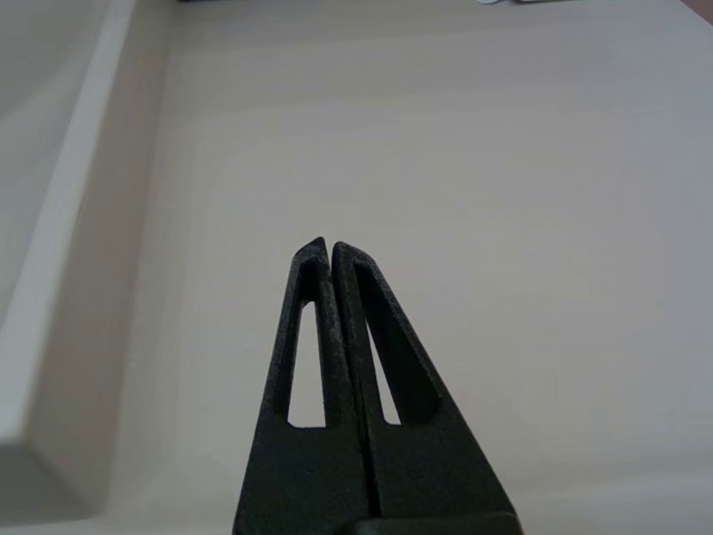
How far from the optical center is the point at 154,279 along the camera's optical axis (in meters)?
0.244

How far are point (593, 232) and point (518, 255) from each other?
4.1 centimetres

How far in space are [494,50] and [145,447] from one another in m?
0.335

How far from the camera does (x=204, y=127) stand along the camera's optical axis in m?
0.320

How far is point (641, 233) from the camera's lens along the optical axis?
0.271 m

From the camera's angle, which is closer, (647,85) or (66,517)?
(66,517)

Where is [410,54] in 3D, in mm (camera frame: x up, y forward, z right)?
(146, 377, 36)

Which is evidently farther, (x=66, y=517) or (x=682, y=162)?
(x=682, y=162)

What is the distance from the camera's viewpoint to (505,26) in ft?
1.320

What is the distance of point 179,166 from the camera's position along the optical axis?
29.7 cm

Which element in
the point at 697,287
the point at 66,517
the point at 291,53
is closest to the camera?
the point at 66,517

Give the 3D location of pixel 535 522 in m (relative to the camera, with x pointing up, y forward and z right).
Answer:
(-0.085, 0.182, 0.059)

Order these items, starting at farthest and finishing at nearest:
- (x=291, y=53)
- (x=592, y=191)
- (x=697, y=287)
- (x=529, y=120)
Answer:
(x=291, y=53)
(x=529, y=120)
(x=592, y=191)
(x=697, y=287)

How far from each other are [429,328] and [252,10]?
317mm

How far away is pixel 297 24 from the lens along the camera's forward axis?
40.3cm

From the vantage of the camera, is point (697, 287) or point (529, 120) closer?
point (697, 287)

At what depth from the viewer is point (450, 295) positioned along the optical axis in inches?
9.57

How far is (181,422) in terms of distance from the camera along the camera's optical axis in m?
0.199

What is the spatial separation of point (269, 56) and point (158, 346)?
23.8 cm

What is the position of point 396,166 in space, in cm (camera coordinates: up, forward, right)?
(5.5, 29.9, 2.1)

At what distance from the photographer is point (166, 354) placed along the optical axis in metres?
0.218

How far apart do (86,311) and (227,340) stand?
0.199ft

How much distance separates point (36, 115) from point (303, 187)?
0.731ft
